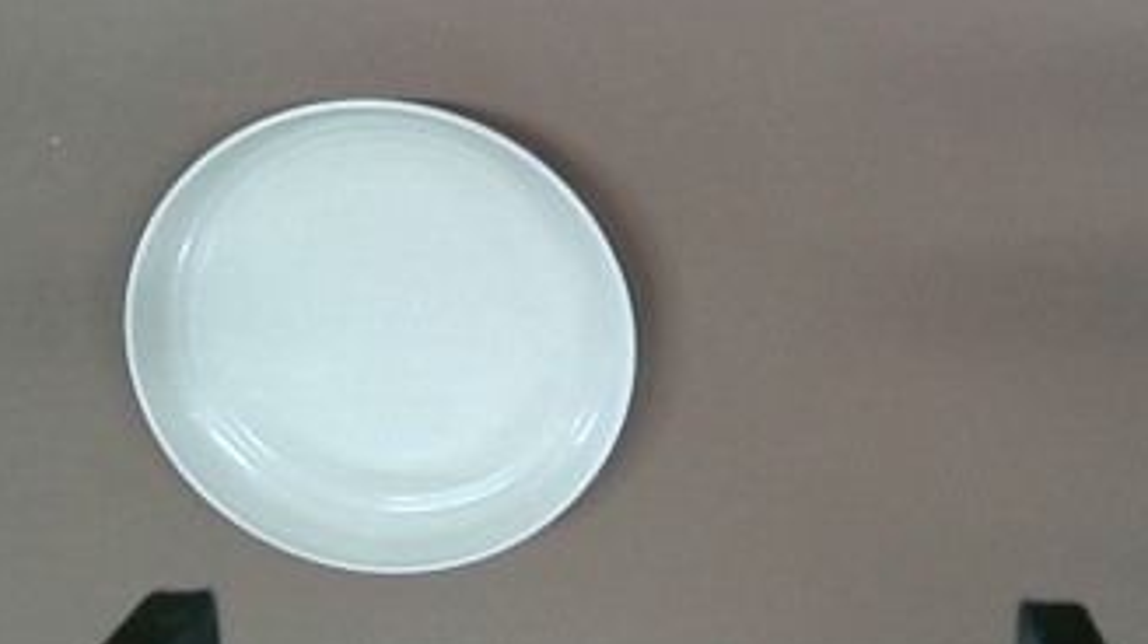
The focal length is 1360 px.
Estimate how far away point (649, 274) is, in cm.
54.9
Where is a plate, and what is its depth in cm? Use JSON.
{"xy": [379, 316], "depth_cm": 54.8}
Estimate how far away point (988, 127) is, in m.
0.536
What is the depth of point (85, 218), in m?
0.541
